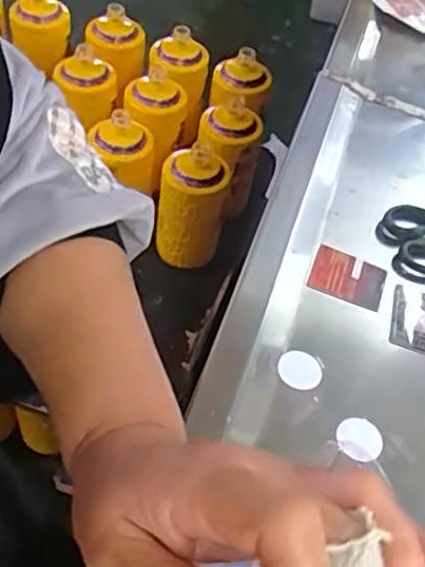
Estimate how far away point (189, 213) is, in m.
0.83
